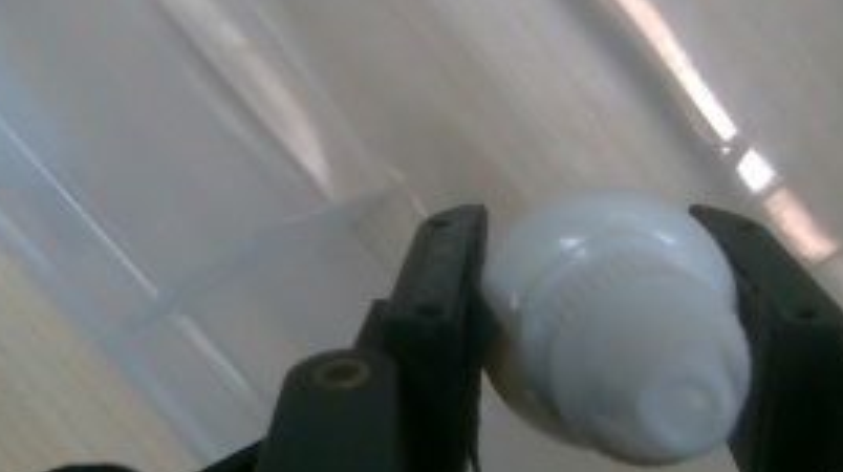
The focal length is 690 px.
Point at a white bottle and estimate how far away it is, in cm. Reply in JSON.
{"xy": [621, 350], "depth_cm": 6.7}
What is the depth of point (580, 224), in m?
0.084
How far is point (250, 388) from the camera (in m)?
0.200
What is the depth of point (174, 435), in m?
0.201
